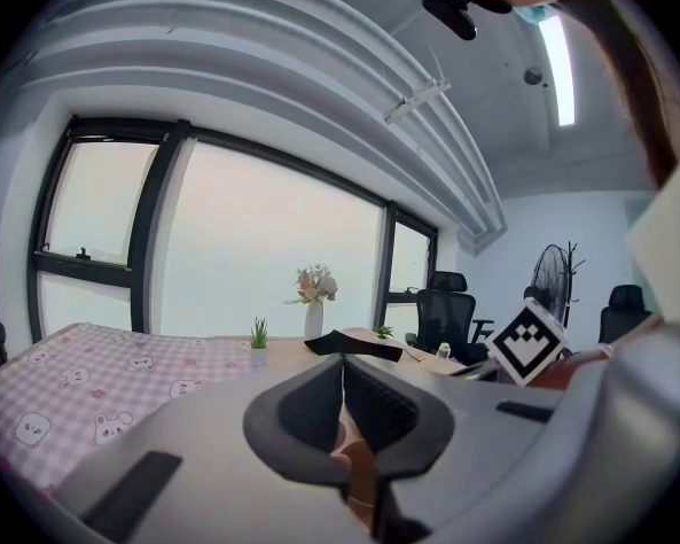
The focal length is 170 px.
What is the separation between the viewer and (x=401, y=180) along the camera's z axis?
1.186 metres

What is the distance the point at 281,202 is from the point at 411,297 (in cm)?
157.9

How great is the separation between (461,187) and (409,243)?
0.778m

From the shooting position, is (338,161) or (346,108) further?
(338,161)

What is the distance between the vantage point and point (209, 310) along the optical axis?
2.804ft

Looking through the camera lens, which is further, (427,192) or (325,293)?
(427,192)

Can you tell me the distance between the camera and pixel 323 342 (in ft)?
2.232

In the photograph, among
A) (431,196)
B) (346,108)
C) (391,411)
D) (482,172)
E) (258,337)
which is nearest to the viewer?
(391,411)

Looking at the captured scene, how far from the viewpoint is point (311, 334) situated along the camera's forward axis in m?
0.677

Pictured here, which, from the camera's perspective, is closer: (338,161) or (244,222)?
(244,222)

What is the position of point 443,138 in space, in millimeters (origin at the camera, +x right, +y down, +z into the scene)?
(707, -918, 898)

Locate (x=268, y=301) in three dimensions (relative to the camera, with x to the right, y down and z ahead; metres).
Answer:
(-0.452, 0.187, 1.049)

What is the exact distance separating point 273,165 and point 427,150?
1.084m

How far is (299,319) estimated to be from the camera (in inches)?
46.09

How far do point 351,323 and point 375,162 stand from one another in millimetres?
1240

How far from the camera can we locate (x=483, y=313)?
7.228 ft

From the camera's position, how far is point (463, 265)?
2090 mm

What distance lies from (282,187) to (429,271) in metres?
1.857

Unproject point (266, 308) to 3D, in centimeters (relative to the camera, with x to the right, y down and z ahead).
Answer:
(-46.6, 23.1, 104.2)

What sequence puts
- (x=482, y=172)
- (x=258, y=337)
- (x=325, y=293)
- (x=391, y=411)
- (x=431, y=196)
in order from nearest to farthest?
(x=391, y=411) < (x=258, y=337) < (x=325, y=293) < (x=482, y=172) < (x=431, y=196)

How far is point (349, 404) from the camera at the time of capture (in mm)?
98

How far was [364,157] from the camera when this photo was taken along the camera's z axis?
3.195 feet

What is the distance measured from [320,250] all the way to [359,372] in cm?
117.8
